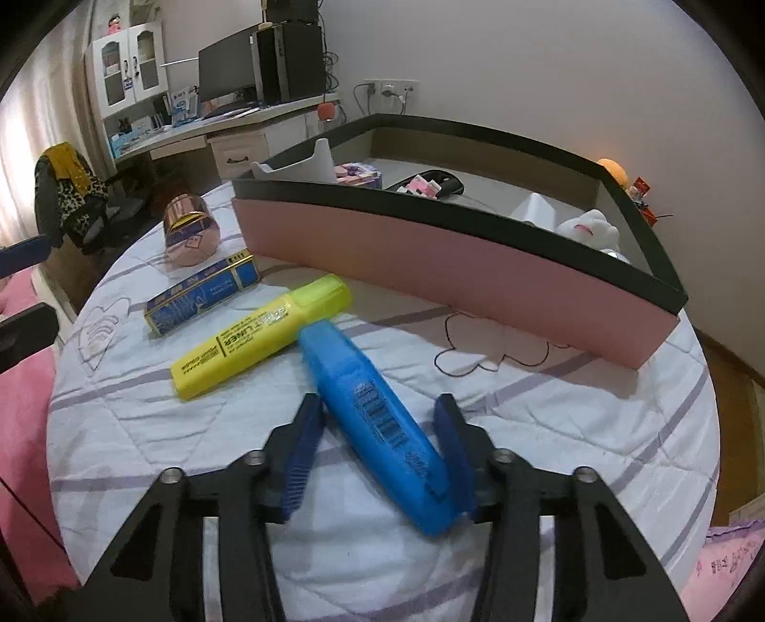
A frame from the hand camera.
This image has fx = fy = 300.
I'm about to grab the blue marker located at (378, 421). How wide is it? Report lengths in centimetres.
2.5 cm
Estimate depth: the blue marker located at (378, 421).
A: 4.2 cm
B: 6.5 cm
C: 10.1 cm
C
